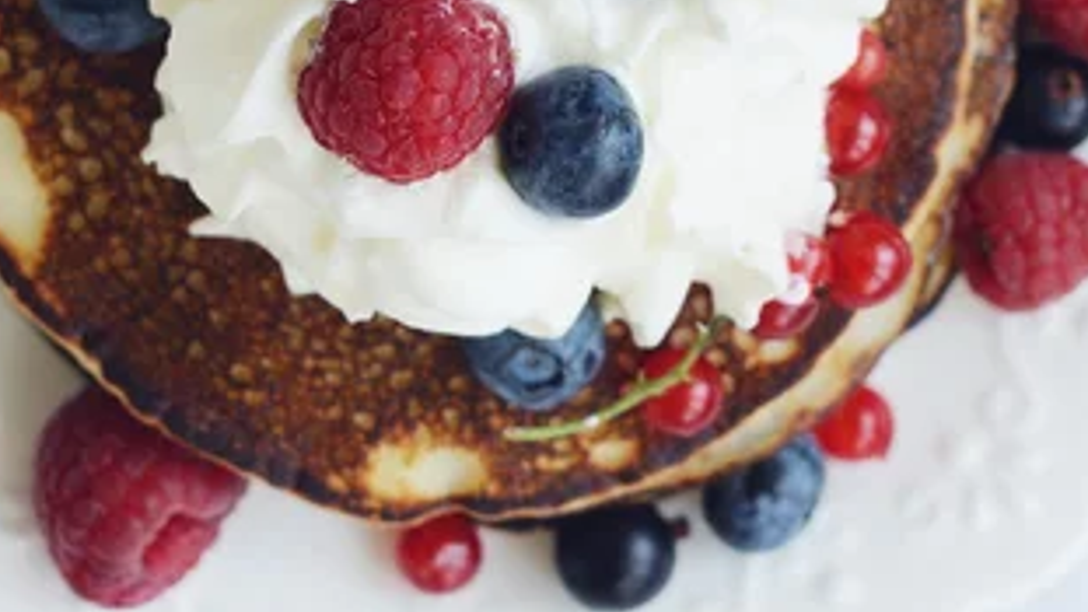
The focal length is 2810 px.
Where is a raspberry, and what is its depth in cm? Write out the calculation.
Location: (407, 78)
Edge pixels: (320, 141), (498, 15)
Apparent size = √((498 - 320)² + (141 - 15)²) = 218 px
True size ≈ 2.0 cm
Distance from the camera = focal length × true size / apparent size = 2810 × 2.0 / 218 = 25.8 cm
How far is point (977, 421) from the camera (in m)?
0.32
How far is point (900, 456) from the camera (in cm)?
32.2
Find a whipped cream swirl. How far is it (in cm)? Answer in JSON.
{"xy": [680, 43], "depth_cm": 26.2}
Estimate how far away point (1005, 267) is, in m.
0.31
